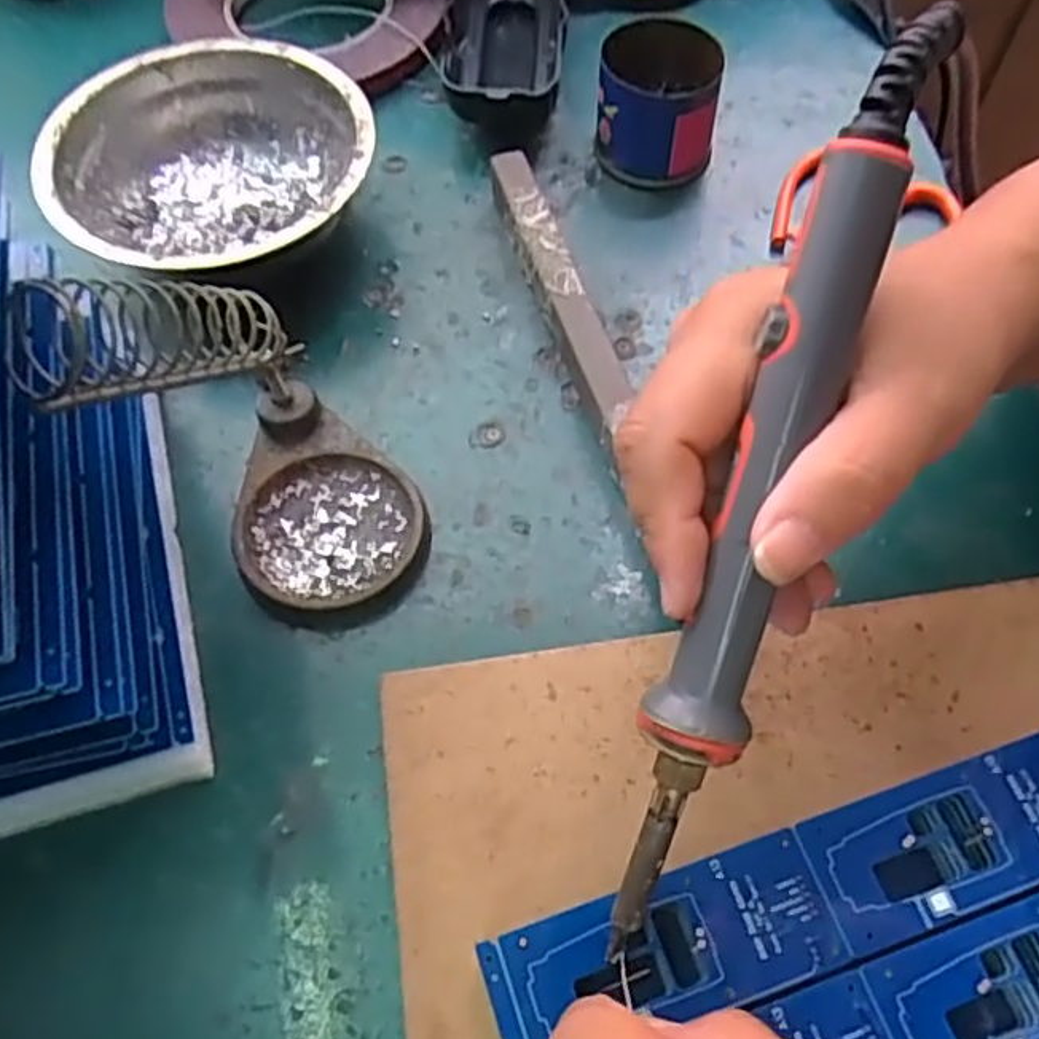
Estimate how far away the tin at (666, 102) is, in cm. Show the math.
Edges: (659, 15), (659, 191)
Physical size ≈ 7.7 cm
Size in pixels = 191 - 15 = 176 px
Focal length ≈ 900 px
Distance = focal length × physical size / size in pixels = 900 × 7.7 / 176 = 39.4 cm
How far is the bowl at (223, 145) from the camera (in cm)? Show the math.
Edges: (30, 160), (374, 160)
Physical size ≈ 14.2 cm
Size in pixels = 374 - 30 = 344 px
Distance = focal length × physical size / size in pixels = 900 × 14.2 / 344 = 37.2 cm
